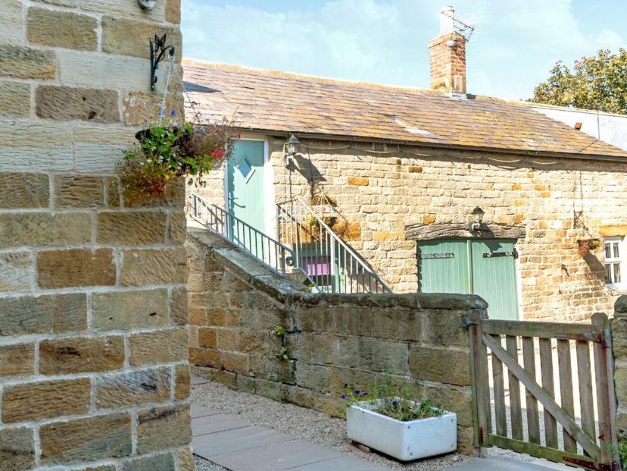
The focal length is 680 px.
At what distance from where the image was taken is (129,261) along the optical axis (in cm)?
356

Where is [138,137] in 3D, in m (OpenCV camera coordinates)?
(-0.95, -0.52, 3.55)

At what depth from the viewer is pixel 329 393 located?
6473mm

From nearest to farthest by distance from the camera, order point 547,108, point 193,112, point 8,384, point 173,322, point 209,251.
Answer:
point 8,384 < point 173,322 < point 209,251 < point 193,112 < point 547,108

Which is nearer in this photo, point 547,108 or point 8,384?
point 8,384

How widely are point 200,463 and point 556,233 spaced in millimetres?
11358

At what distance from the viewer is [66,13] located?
11.2ft

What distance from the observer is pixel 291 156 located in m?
10.7

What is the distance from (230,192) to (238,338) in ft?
11.9

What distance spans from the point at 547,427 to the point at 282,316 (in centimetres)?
287

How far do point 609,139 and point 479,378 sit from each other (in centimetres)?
1290

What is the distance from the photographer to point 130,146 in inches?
141

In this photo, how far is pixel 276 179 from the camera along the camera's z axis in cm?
1070

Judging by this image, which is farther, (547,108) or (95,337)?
(547,108)

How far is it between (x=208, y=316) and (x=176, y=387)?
424 centimetres

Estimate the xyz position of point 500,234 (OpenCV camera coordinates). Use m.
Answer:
(3.41, 0.00, 13.49)

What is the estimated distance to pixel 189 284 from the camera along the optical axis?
8.43m

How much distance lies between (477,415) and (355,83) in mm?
10814

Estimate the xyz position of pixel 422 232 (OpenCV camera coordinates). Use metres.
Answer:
(1.82, -0.04, 12.34)

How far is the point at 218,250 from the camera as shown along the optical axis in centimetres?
773

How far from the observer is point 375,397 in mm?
5575

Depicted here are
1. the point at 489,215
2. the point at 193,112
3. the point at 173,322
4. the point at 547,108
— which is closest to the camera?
the point at 173,322

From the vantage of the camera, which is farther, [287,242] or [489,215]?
[489,215]
